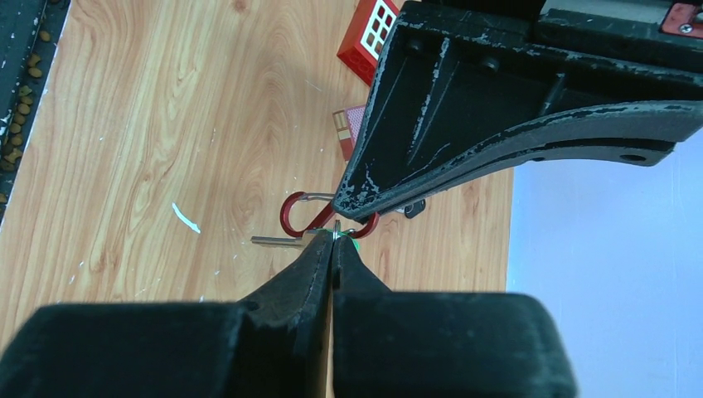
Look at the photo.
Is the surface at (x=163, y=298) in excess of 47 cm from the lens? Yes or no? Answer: no
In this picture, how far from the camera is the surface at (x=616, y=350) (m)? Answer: about 0.548 m
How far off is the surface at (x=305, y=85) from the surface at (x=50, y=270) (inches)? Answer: about 10.8 in
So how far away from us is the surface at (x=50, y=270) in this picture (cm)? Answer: about 24.1 cm
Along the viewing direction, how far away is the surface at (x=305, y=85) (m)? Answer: about 0.385 m
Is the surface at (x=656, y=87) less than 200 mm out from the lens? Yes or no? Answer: yes
